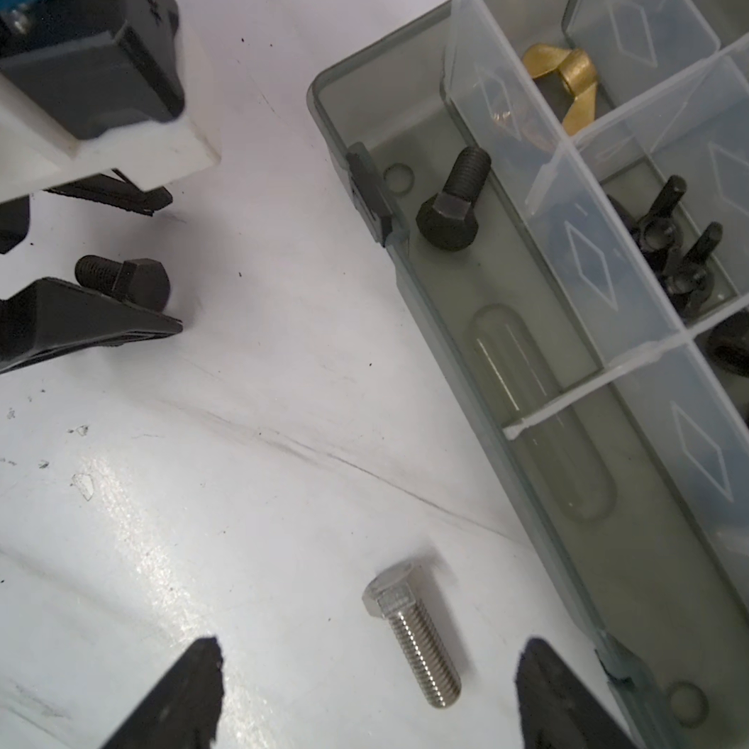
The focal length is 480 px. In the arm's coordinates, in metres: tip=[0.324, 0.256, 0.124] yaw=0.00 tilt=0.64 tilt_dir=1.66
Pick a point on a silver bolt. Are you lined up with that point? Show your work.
Silver bolt: at (413, 641)
Going straight down, the gripper lands at: (387, 591)
Error right in the image ≈ 0.010 m
Error up in the image ≈ -0.019 m
Image right, in the arm's axes = (cos(yaw), sin(yaw)) = (cos(0.00), sin(0.00)) = (1.000, 0.000)
Image up, in the arm's axes = (-sin(yaw), cos(yaw)) = (0.000, 1.000)
Move = error right * image right + error up * image up = 0.010 * (1.000, 0.000) + (-0.019) * (0.000, 1.000) = (0.010, -0.019) m
Goal = tip + move = (0.324, 0.256) + (0.010, -0.019) = (0.334, 0.237) m
Length of the move = sqrt(0.010^2 + (-0.019)^2) = 0.021 m
Lined up (within 0.02 m)? 0.021 >= 0.02, so no
